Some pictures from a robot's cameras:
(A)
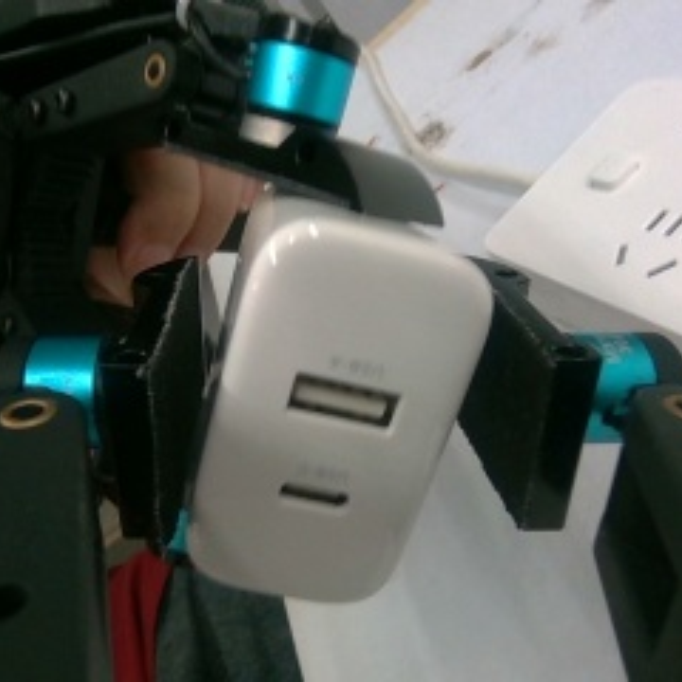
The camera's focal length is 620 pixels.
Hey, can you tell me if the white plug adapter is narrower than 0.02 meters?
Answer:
no
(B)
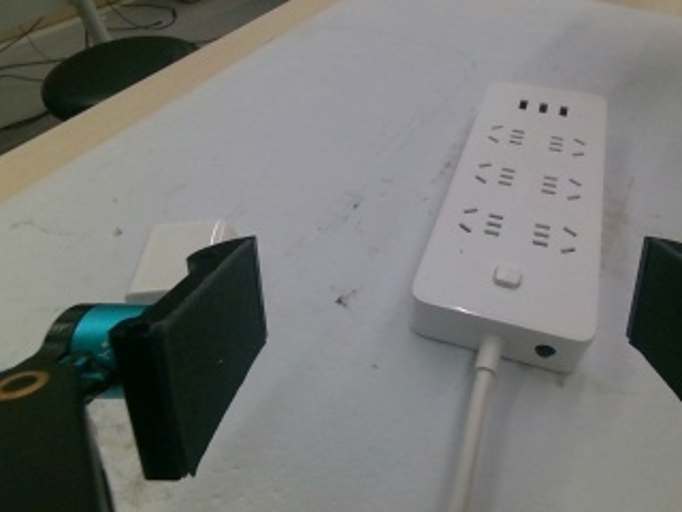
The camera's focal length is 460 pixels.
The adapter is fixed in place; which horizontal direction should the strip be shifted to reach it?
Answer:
left
